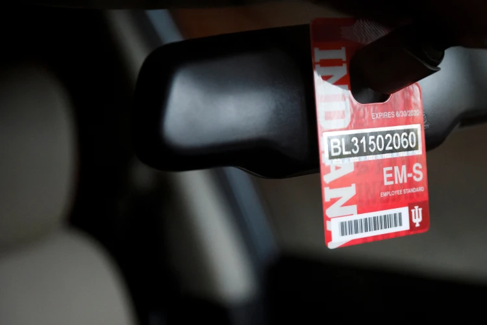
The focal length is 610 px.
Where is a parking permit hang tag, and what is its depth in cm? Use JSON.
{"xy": [365, 145], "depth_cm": 31.9}
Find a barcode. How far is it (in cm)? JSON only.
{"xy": [371, 224], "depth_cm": 32.4}
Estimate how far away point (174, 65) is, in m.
0.30
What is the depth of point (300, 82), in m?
0.32
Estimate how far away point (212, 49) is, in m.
0.30
